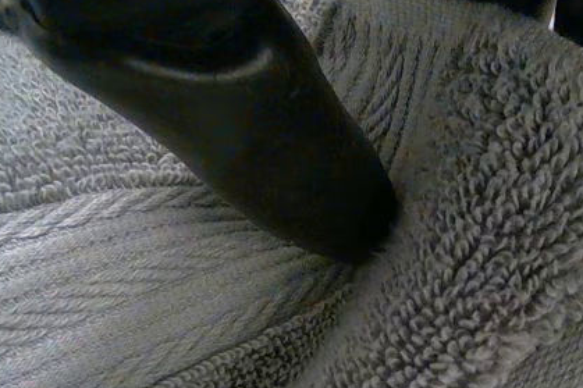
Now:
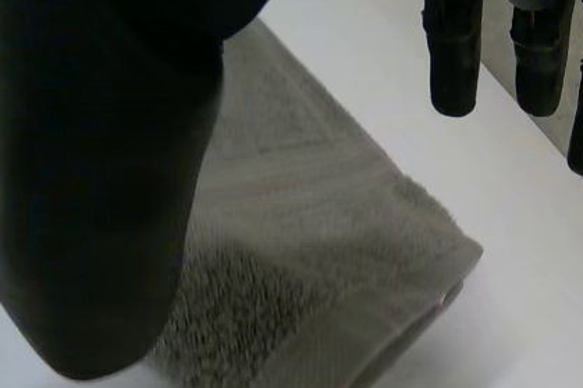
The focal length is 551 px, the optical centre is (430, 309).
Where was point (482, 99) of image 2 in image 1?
hidden
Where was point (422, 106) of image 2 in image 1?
hidden
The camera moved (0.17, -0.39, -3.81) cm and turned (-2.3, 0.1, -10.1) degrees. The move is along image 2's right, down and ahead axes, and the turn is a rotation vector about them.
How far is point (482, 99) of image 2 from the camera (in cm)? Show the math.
Match in image 1: hidden, so can't triangulate
Depth by eye ≈ 56.6 cm
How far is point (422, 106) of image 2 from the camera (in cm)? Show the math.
Match in image 1: hidden, so can't triangulate
Depth by eye ≈ 45.1 cm
